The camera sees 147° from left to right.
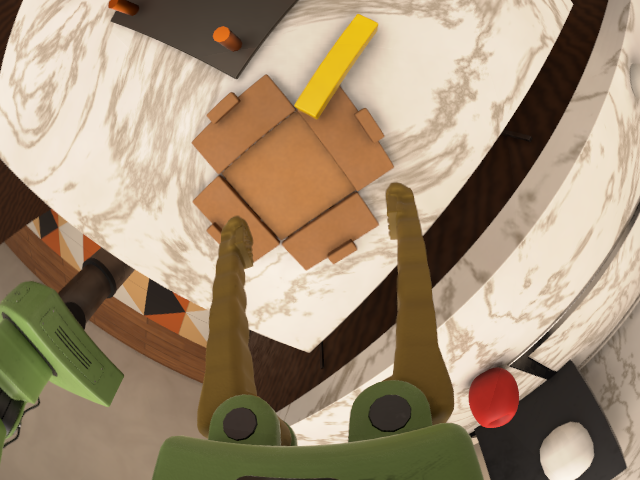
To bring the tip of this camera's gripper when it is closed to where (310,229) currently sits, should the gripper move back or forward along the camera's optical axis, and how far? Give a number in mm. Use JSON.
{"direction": "forward", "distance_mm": 117}

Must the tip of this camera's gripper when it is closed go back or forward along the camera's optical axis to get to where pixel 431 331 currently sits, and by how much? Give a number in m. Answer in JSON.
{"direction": "back", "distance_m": 0.111}

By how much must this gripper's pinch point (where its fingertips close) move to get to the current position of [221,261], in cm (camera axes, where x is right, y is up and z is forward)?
(-5.0, -2.9, -4.8)

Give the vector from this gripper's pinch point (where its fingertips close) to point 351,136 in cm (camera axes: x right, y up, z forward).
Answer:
(3.5, 8.8, 6.6)

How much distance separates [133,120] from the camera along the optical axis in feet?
0.729

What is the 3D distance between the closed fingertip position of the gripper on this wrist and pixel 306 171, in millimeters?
109

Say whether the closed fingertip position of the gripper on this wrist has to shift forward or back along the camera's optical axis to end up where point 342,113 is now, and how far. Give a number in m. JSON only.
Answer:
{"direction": "forward", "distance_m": 0.055}

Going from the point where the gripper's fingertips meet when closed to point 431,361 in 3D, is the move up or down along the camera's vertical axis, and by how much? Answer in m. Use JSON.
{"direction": "down", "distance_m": 0.049}

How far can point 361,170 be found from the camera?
25.7cm

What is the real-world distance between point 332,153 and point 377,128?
5.3 centimetres

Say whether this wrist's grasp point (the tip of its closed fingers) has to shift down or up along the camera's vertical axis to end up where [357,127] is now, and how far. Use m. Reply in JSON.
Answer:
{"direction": "up", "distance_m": 0.096}

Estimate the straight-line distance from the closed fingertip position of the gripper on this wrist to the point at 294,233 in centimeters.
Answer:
12.8

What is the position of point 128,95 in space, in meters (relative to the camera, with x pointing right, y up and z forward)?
(-0.234, 0.177, 0.206)

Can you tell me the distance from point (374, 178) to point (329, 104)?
0.092 m

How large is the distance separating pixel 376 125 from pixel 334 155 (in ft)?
0.176

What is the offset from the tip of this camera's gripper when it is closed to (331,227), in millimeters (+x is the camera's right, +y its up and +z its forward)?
(16, -3, 116)

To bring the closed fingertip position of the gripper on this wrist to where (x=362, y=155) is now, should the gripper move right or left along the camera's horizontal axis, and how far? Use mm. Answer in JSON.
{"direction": "right", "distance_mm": 47}

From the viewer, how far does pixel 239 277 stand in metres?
0.120

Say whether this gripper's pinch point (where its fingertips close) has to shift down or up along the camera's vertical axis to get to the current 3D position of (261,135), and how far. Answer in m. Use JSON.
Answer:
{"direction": "up", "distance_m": 0.089}

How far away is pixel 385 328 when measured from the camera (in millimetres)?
431
